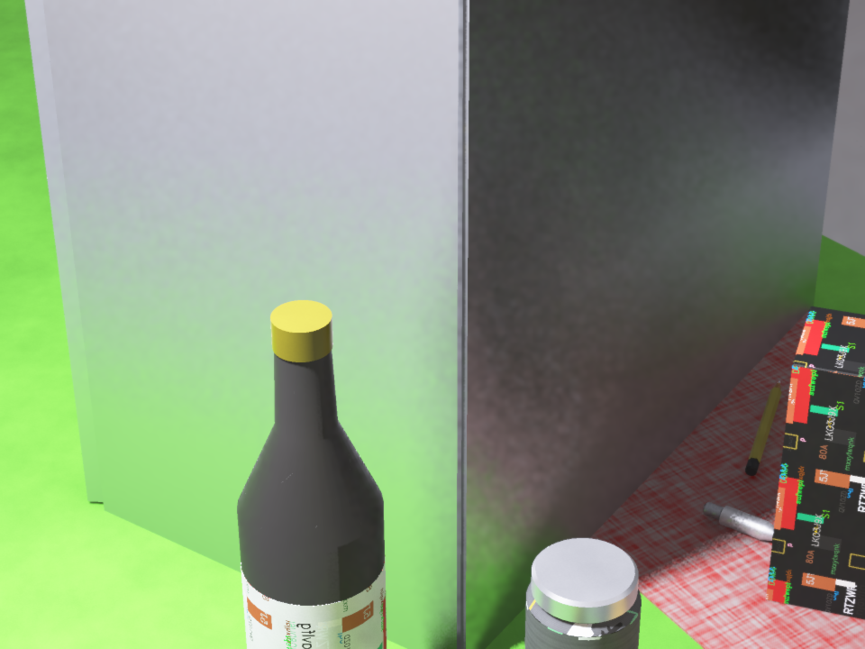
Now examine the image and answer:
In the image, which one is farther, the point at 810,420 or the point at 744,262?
the point at 744,262

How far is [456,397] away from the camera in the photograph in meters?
1.059

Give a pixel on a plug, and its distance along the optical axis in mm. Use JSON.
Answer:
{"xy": [740, 521], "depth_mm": 1268}

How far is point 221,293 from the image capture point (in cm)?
113.2

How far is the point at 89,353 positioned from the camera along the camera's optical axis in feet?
4.038

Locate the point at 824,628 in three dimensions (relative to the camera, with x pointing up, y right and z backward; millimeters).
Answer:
(-188, 242, -1194)

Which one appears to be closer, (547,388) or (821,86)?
(547,388)

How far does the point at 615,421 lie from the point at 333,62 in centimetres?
36.1

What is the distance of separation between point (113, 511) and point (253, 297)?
0.252m

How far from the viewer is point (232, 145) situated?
1070 millimetres

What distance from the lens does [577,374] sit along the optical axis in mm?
1175

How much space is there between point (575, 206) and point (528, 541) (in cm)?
21.9

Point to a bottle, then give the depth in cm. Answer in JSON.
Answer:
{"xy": [310, 508], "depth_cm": 96.6}

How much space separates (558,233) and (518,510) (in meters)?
0.178

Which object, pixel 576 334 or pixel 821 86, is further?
pixel 821 86

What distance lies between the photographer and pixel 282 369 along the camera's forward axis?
37.16 inches

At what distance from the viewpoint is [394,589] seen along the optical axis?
3.820 feet

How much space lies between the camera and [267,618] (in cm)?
100.3

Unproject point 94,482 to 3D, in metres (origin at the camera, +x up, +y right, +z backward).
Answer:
(-0.106, -0.227, -1.295)
